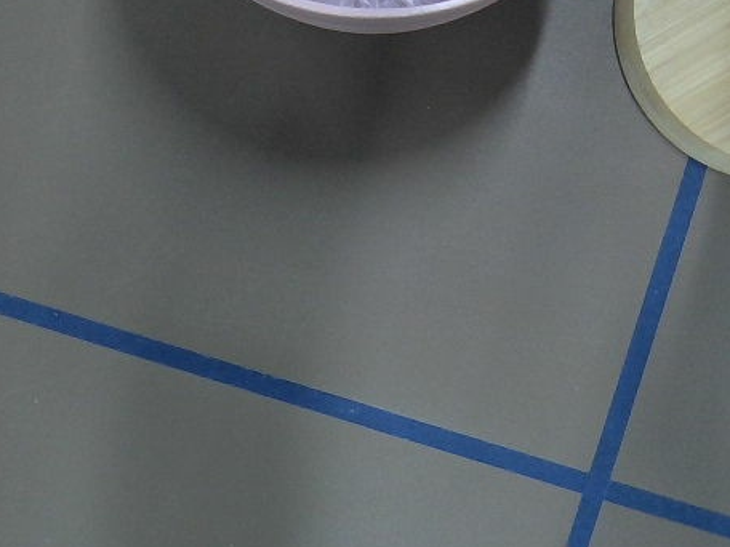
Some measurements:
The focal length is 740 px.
**Determine the distance from pixel x=631, y=293 to pixel x=706, y=63. (Unit: centimeters) Just the number.**
11.0

**Depth reading at pixel x=529, y=435? (Unit: centimeters) Just the number.**
34.1

**Could you check if pixel x=631, y=293 is closer to the camera than 26 cm?**
no

**Checking: how far is pixel x=554, y=205 from my camera right now? (Unit: centimeters) Just the number.**
34.4

**How far is pixel x=554, y=205 from pixel x=324, y=155? (Unit: centimeters) Just the number.**
11.0

